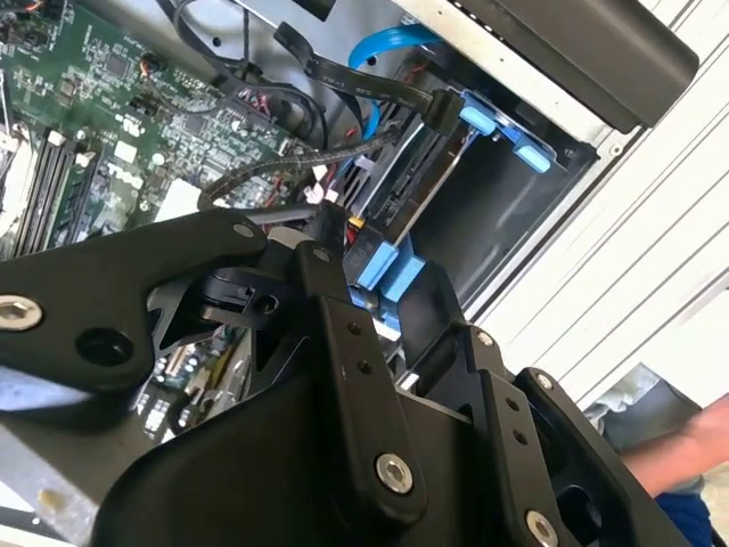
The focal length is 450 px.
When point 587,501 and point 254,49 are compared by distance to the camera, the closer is point 587,501.
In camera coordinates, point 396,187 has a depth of twenty-one centimetres.
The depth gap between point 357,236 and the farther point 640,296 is twenty centimetres.
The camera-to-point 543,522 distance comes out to seven centimetres.
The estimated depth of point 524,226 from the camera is twenty-two centimetres.
